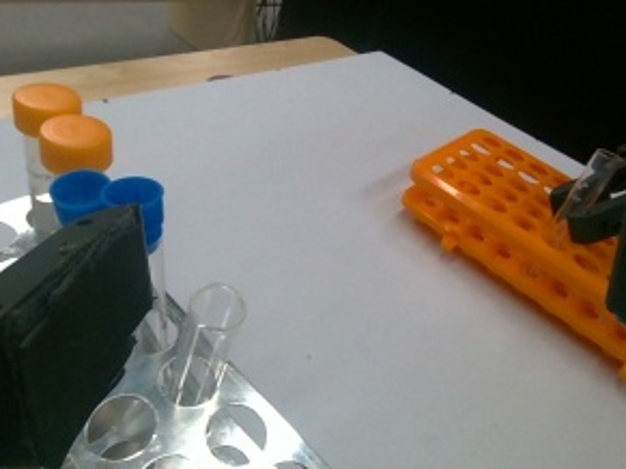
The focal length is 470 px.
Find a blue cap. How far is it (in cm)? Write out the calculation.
Location: (76, 186)
Opposite edges: (54, 203), (108, 180)
Size in the image = sqrt((108 - 54)^2 + (203 - 180)^2) = 59 px
Physical size ≈ 1.6 cm
Distance = focal length * physical size / size in the image = 470 * 1.6 / 59 = 12.7 cm
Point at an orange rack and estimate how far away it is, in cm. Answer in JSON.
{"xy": [476, 196], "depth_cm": 32.9}
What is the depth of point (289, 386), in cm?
23.7
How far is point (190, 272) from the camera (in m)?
0.278
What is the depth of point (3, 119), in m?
0.343
